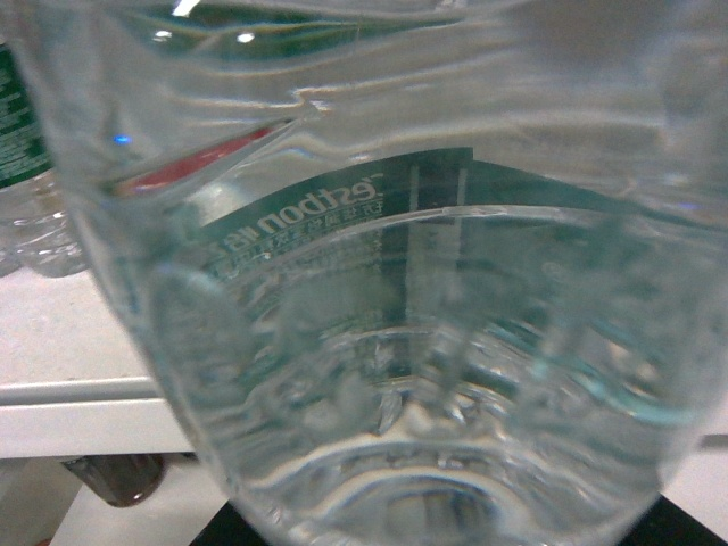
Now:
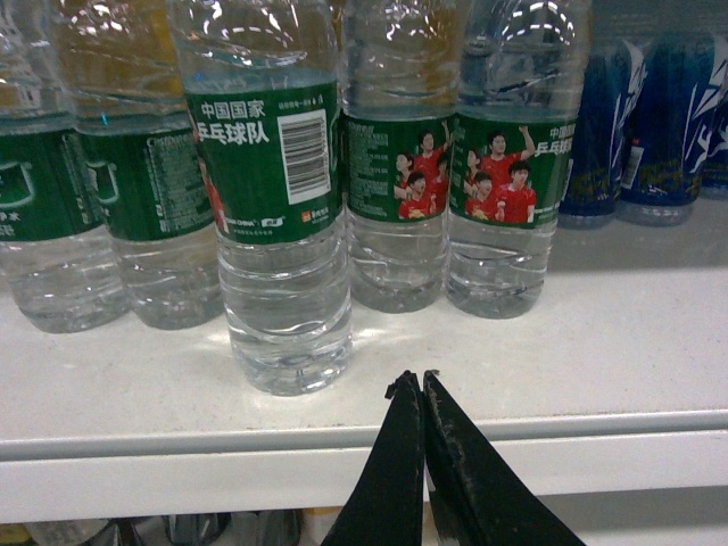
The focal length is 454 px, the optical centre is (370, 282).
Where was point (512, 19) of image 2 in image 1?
out of view
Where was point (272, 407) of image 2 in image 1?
[99, 354]
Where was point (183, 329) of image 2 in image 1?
[67, 277]
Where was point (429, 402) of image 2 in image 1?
on the gripper
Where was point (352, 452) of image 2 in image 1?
[152, 399]
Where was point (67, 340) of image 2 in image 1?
out of view
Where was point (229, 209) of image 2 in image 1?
out of view
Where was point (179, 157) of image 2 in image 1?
out of view
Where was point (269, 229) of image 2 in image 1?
out of view
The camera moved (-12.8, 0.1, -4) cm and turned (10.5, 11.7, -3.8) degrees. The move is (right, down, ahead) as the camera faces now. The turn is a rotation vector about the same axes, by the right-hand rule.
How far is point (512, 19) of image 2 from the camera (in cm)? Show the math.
In image 1: out of view, so can't triangulate
Depth by eye ≈ 20.5 cm
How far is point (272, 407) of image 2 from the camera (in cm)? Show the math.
In image 1: (99, 354)
Lens distortion: small
Corrected for the turn = (99, 354) rotated by (-10.5, -11.7, 3.8) degrees = (-74, 437)
Disparity in x = -74 - 272 = -346 px
Pixels from centre = -74 - 370 = -444 px
Depth = (focal length × move right - pixels from centre × move ahead) / disparity = (454 × (-12.8) - (-444) × (-4)) / (-346) = (-5811.2 - 1776) / (-346) = -7587.2 / (-346) = 21.9 cm
